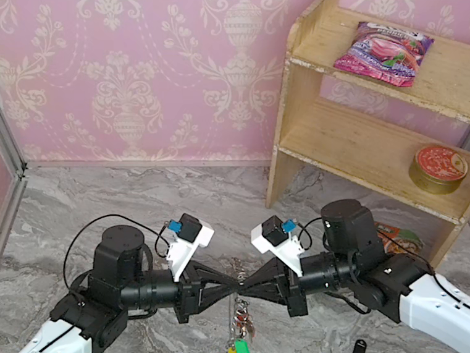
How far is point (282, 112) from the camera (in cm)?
91.3
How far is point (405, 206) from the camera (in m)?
0.883
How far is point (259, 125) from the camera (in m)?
1.172
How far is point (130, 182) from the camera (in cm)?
119.4
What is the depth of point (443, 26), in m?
0.973
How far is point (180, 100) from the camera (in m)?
1.116
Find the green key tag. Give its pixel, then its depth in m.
(243, 352), 0.729 m
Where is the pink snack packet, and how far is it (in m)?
(392, 55), 0.759 m
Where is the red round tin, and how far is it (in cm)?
(434, 169), 87.6 cm
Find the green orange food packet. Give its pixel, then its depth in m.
(399, 240), 1.054 m
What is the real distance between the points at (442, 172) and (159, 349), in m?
0.643
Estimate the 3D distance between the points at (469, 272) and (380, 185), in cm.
32.5
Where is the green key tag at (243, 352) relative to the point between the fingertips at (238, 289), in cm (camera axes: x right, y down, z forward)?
0.8, 10.2, 0.4
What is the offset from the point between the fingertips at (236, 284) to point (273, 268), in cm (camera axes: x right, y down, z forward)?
5.4, -3.0, -3.4
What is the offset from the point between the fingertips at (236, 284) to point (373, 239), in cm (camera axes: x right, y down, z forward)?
18.4, -7.7, -9.0
